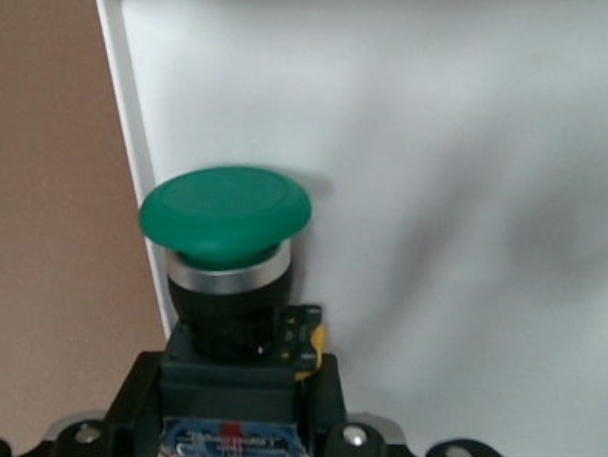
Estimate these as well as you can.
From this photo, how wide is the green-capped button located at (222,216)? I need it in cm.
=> about 4 centimetres
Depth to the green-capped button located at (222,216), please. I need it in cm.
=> about 13 centimetres
